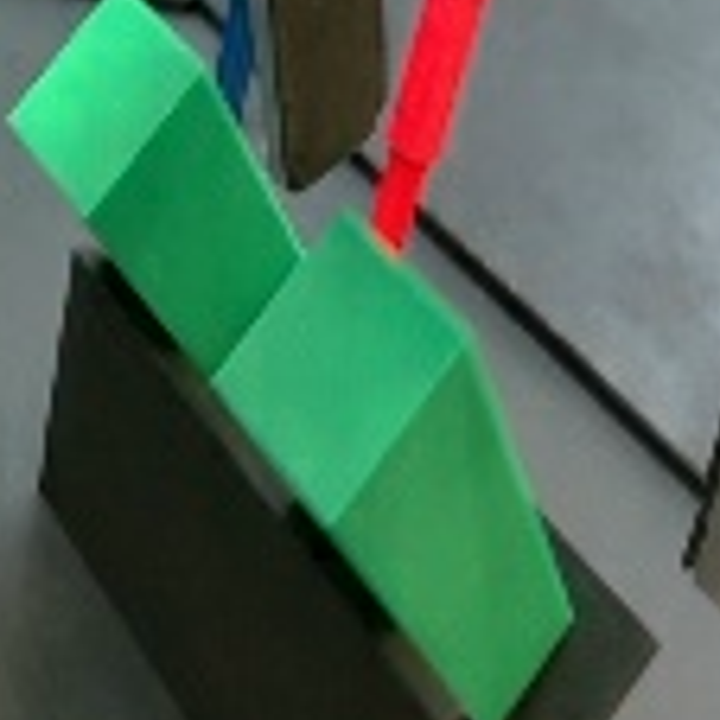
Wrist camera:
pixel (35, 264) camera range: 321 mm
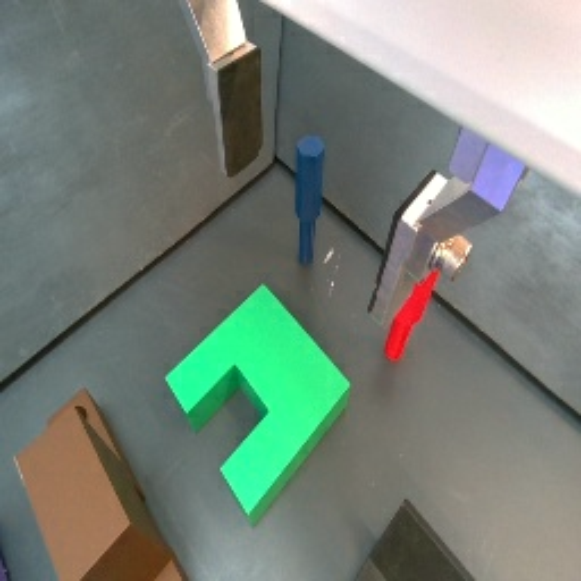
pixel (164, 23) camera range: 348 mm
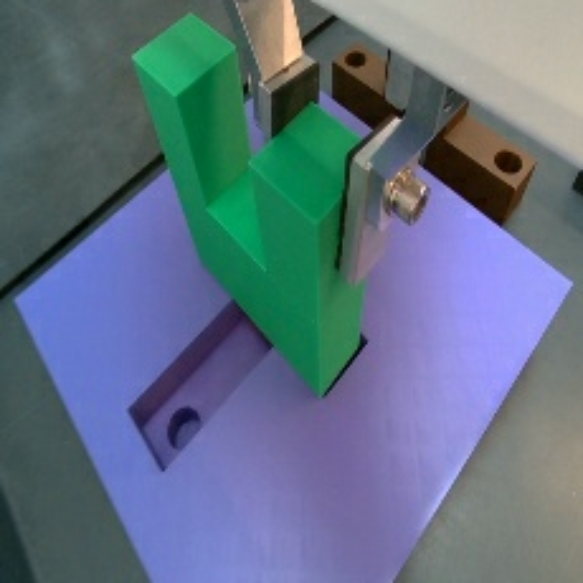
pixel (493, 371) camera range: 196 mm
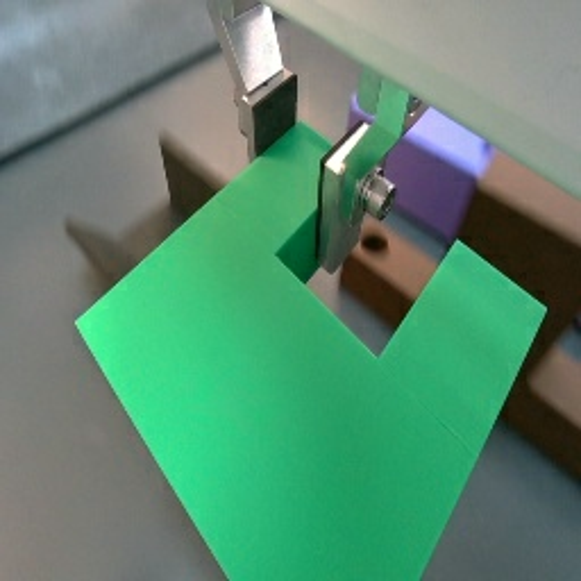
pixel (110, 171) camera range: 322 mm
